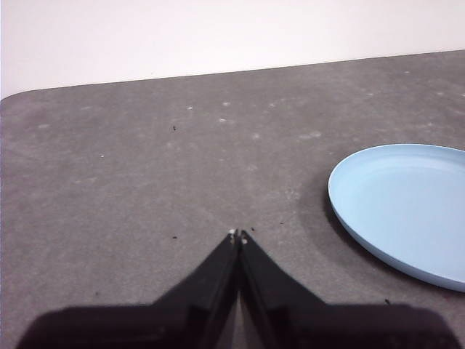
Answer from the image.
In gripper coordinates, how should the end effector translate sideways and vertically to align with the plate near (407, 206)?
6.4 inches right, then 2.7 inches down
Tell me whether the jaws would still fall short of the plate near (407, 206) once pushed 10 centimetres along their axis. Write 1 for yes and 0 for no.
1
